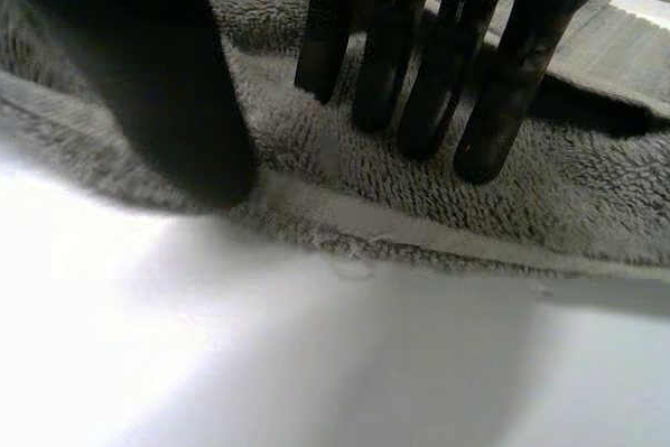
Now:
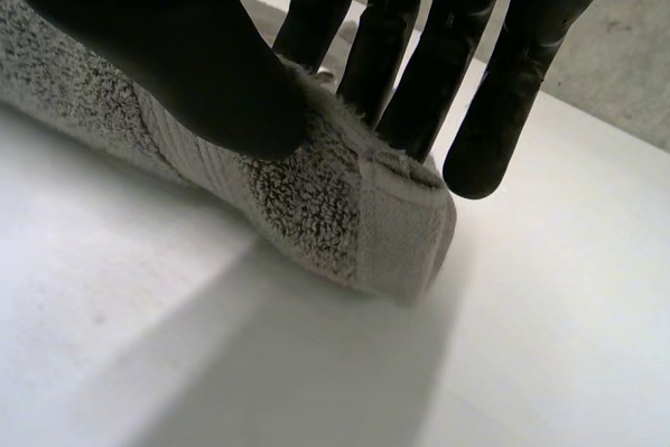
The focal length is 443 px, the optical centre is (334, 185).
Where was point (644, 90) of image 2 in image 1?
out of view
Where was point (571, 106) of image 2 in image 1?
out of view
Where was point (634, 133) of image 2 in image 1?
out of view
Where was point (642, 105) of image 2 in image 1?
out of view
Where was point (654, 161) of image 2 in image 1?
out of view
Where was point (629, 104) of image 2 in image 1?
out of view
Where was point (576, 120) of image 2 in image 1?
out of view
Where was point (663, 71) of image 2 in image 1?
out of view
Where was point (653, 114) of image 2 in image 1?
out of view
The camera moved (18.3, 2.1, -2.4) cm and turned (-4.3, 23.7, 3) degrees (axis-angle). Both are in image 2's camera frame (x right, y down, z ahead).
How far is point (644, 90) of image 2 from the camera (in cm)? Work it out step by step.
Same point in image 1: out of view, so can't triangulate
Depth by eye ~ 55.4 cm
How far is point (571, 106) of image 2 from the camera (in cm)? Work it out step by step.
Same point in image 1: out of view, so can't triangulate
Depth by eye ~ 58.1 cm
